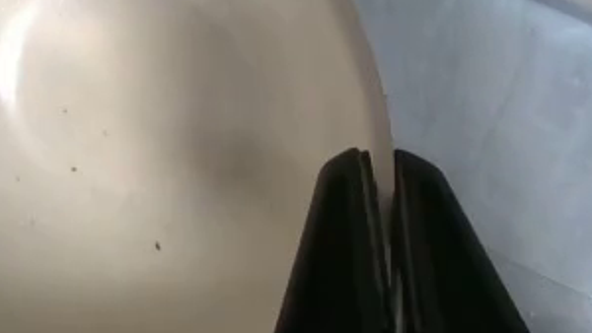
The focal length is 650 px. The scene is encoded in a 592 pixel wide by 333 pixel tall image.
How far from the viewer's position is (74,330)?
0.174 m

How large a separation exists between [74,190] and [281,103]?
71 mm

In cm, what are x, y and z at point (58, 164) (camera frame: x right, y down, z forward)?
(-6.8, -0.1, 19.0)

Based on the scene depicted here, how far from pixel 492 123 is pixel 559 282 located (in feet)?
0.623

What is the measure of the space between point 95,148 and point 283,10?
0.247 feet

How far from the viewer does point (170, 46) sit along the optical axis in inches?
6.92

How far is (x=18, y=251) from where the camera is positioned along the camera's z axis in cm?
18.4

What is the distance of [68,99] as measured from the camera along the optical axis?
187 millimetres

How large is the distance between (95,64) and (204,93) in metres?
0.033

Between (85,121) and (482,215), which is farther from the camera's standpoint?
(482,215)

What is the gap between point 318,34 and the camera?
13.5cm

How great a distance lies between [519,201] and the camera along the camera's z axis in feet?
2.293

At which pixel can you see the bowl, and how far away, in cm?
[40,170], 19.0 cm

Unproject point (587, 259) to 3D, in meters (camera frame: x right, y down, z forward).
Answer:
(0.317, 0.101, 0.682)

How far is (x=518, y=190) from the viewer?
70.0 centimetres

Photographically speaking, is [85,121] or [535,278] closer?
[85,121]

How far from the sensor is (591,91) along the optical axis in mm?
694

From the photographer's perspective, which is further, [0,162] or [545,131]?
[545,131]
